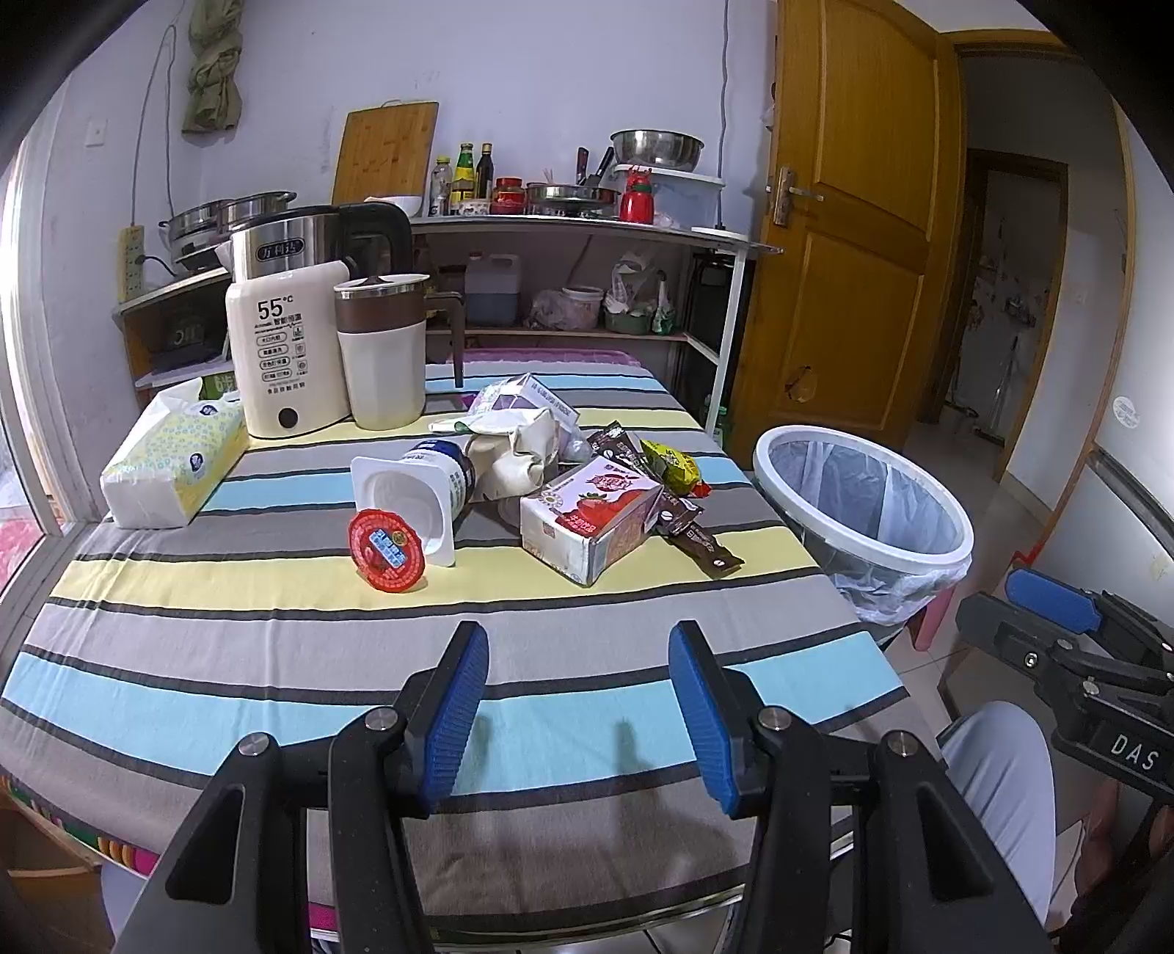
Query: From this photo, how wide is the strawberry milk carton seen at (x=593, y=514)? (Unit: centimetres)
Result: 7.8 cm
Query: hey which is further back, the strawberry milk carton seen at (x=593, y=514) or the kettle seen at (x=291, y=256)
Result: the kettle
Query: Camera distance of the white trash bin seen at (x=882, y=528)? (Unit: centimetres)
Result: 44.3 cm
